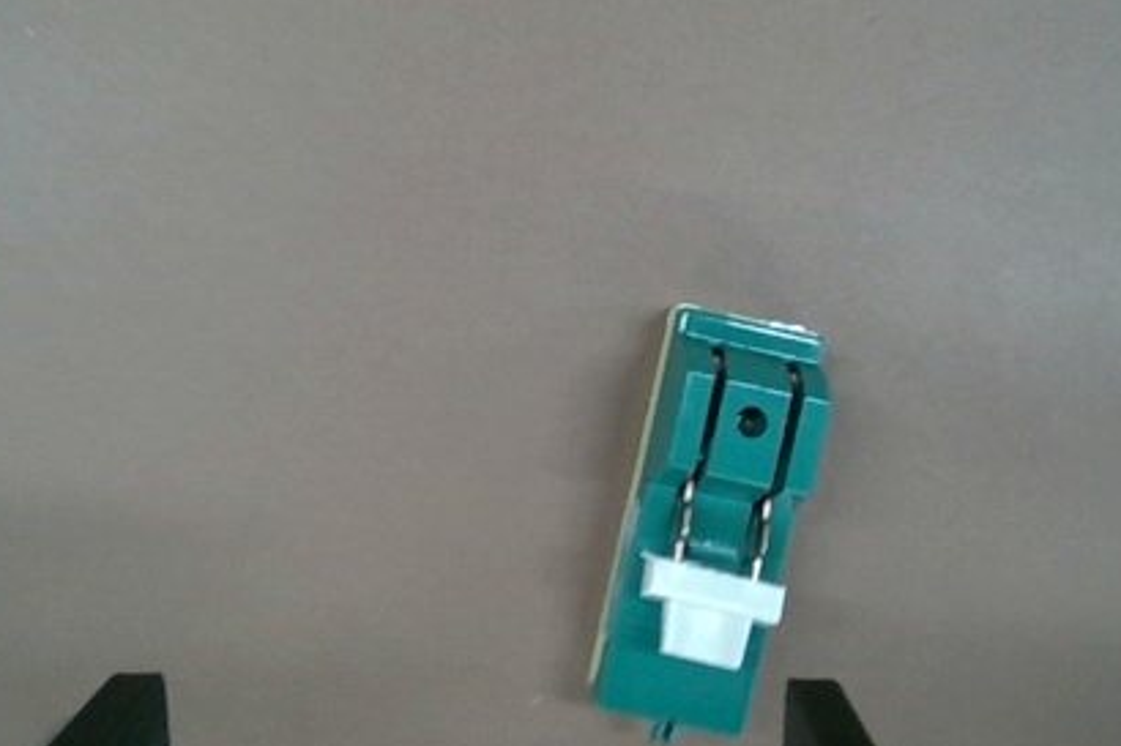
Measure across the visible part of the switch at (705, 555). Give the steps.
Physical size ≈ 13.2 cm
Endpoints: (663, 742), (758, 321)
Size in the image = √((758 - 663)² + (742 - 321)²) = 432 px
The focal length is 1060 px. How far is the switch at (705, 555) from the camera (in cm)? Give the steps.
Distance from the camera = focal length × physical size / size in the image = 1060 × 13.2 / 432 = 32.4 cm
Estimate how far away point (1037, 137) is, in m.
0.343
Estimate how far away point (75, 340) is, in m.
0.327
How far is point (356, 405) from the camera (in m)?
0.331
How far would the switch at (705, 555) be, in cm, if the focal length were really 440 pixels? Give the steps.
Distance from the camera = focal length × physical size / size in the image = 440 × 13.2 / 432 = 13.4 cm
